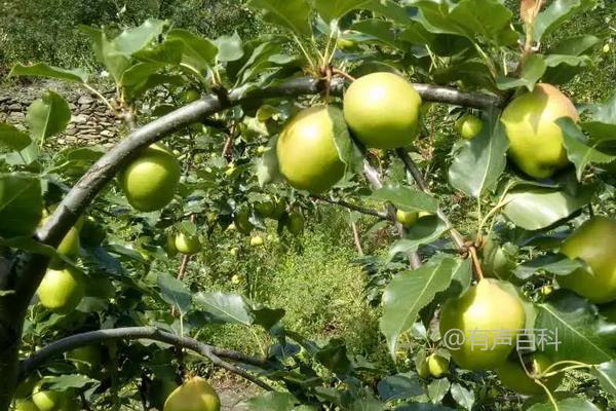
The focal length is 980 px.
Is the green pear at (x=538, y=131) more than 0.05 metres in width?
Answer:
Yep
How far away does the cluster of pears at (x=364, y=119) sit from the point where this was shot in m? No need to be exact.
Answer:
0.86 metres
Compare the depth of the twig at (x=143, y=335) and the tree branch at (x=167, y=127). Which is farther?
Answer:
The twig
